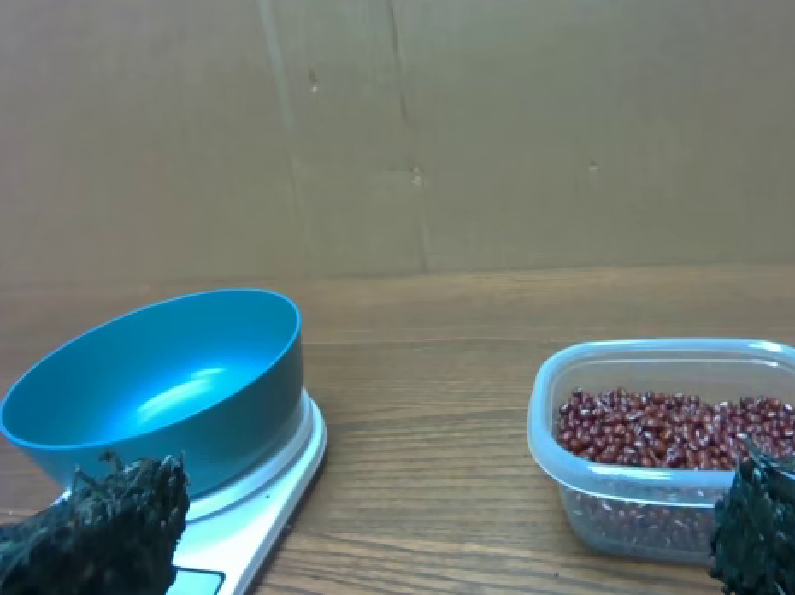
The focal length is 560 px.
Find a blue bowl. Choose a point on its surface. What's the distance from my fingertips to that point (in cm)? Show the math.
Where the fingertips would meet: pixel (459, 488), depth ≈ 9.5 cm
Blue bowl: pixel (175, 382), depth ≈ 40.2 cm
Ahead = object depth - fingertip depth = 40.2 - 9.5 = 30.7 cm
Right of the fingertips ≈ -20.8 cm
Down from the fingertips ≈ 3.6 cm
Distance = sqrt(ahead^2 + right^2 + down^2) = sqrt(30.7^2 + (-20.8)^2 + 3.6^2) = 37.3 cm
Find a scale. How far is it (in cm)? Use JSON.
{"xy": [243, 515], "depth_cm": 31.5}
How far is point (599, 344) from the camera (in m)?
0.34
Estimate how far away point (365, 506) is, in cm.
34.0
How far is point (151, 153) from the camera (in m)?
0.67
